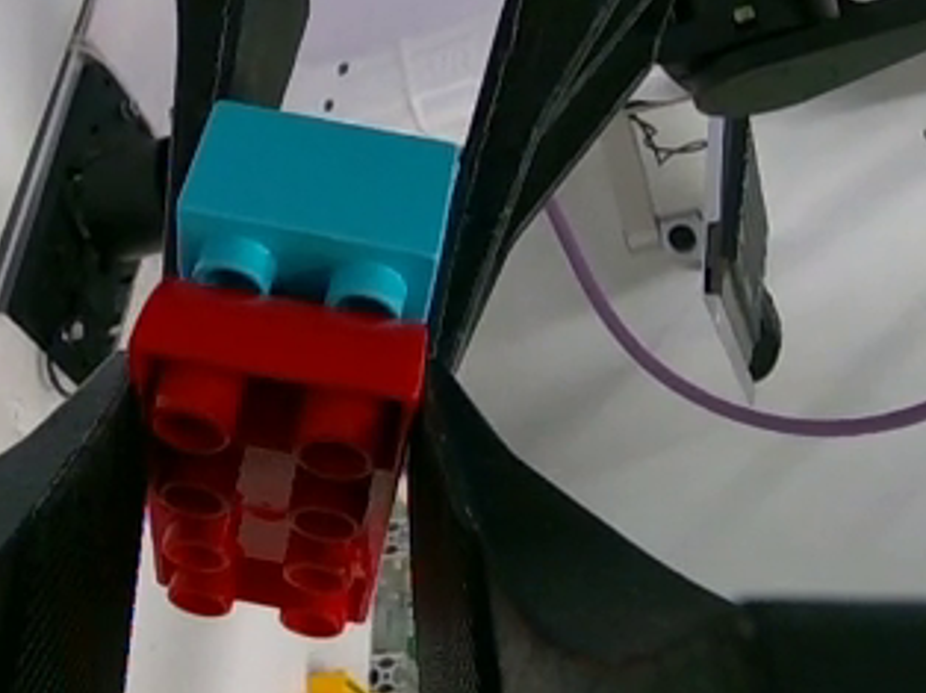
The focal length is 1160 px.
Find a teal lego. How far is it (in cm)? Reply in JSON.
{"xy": [302, 207], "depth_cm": 13.4}
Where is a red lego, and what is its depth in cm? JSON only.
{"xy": [281, 405], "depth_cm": 13.1}
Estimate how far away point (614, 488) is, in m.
1.58
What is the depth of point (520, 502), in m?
0.10
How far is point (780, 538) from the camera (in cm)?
162.3
